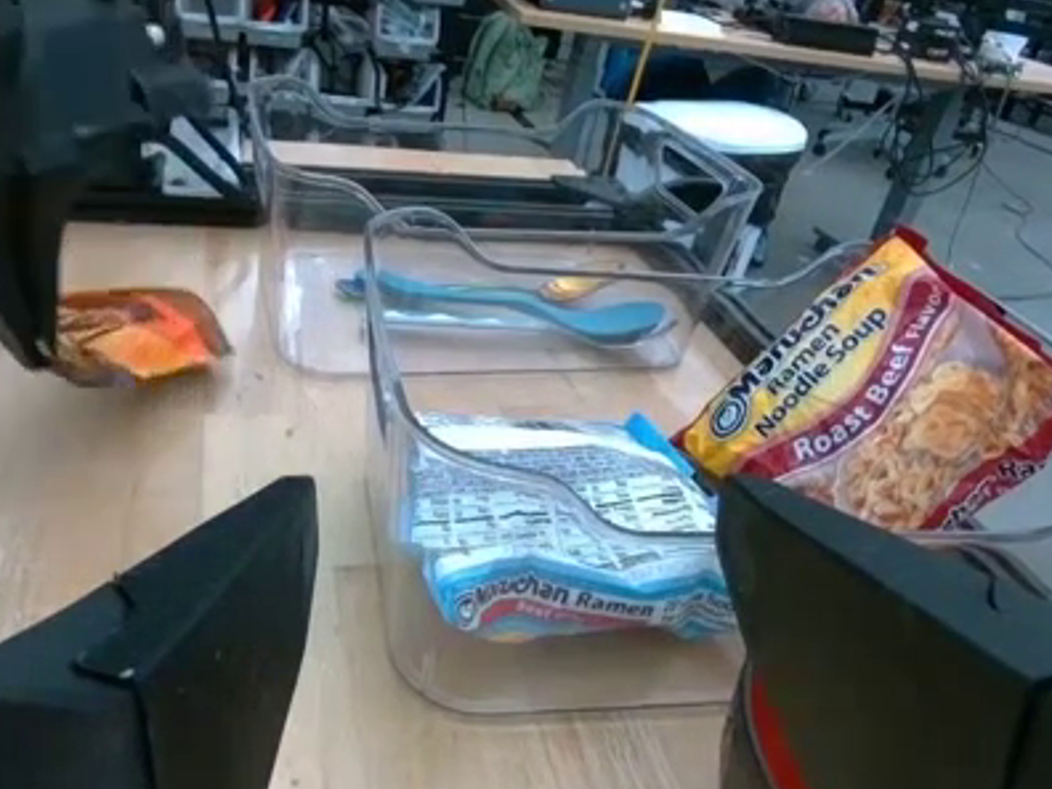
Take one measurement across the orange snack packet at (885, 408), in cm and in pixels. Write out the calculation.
Actual size ≈ 9.8 cm
Opposite edges: (798, 321), (982, 505)
Size in pixels = √((982 − 798)² + (505 − 321)²) = 260 px
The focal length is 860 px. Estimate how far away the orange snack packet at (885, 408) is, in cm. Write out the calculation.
Depth = focal length × actual size ÷ size in pixels = 860 × 9.8 ÷ 260 = 32.4 cm
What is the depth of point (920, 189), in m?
2.761
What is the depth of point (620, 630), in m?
0.302
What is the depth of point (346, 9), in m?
2.034
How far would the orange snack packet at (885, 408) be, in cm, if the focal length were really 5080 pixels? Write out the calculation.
Depth = focal length × actual size ÷ size in pixels = 5080 × 9.8 ÷ 260 = 191.5 cm
